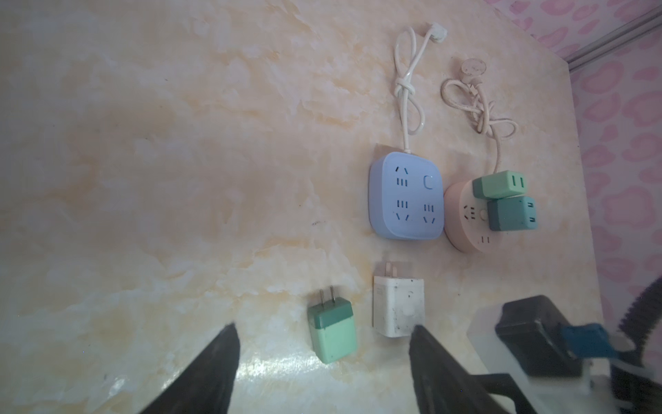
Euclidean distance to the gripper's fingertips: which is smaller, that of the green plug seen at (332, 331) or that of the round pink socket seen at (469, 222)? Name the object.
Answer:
The green plug
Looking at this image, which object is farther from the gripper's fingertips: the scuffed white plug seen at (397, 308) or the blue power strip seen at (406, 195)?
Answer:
The blue power strip
